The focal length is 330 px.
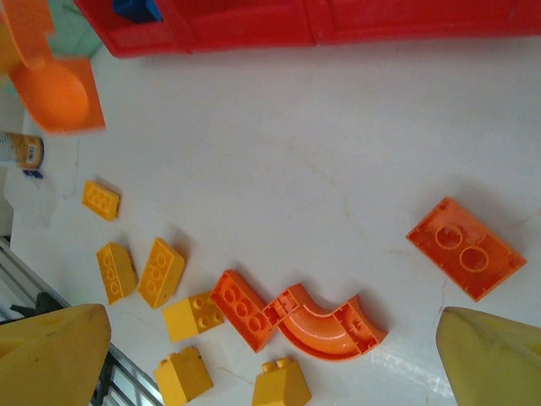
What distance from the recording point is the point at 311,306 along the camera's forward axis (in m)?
0.24

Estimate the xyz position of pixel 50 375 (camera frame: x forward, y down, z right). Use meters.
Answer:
(0.071, 0.037, -0.047)

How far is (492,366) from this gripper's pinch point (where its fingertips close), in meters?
0.05

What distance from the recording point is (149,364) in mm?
358

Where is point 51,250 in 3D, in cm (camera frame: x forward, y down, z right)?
(49.1, 7.1, -32.4)

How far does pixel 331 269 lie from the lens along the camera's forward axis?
239mm

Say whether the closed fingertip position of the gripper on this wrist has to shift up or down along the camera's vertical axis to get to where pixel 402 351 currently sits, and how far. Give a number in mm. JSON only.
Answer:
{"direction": "down", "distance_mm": 61}

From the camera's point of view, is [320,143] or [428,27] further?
[320,143]

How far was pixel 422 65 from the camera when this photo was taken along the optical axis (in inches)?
8.12

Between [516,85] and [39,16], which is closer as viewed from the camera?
[39,16]

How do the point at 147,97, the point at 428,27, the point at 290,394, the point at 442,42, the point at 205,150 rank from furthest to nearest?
the point at 147,97
the point at 205,150
the point at 290,394
the point at 442,42
the point at 428,27

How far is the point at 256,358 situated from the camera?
0.28 meters

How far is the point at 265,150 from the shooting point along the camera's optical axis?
0.896 ft

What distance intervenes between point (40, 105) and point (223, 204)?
0.539 ft

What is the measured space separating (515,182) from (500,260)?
4.6 cm

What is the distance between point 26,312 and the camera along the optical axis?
51.1cm

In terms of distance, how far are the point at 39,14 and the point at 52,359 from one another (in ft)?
0.51

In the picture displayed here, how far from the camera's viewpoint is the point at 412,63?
0.21m

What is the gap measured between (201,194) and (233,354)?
0.15 metres

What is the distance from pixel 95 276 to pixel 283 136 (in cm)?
31.7

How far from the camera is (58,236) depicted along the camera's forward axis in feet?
1.57

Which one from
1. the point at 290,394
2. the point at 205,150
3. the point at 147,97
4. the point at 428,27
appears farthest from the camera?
the point at 147,97

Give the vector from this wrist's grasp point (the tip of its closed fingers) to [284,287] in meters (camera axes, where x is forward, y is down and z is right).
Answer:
(0.168, 0.033, 0.011)

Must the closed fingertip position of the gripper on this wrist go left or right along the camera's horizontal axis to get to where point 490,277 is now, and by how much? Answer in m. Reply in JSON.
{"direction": "right", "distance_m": 0.111}

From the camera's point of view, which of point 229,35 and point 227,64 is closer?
point 229,35

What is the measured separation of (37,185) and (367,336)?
1.657 ft

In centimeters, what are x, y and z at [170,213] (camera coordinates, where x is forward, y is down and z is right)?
(33.9, 1.1, -10.1)
